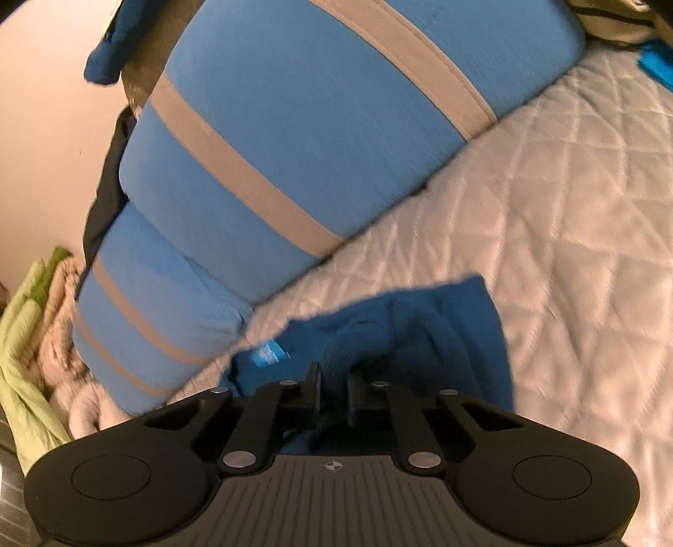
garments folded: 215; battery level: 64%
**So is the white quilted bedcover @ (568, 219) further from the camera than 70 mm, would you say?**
Yep.

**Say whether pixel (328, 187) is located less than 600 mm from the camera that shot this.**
Yep.

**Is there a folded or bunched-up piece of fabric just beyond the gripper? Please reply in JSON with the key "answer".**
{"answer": "yes"}

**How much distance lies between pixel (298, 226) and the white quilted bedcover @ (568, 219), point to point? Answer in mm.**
274 mm.

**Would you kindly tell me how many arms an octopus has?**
Eight arms

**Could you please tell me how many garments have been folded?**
215 garments have been folded.

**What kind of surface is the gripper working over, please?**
A pale quilted bedcover

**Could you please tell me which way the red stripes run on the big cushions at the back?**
The stripes on the cushions are actually tan, not red.

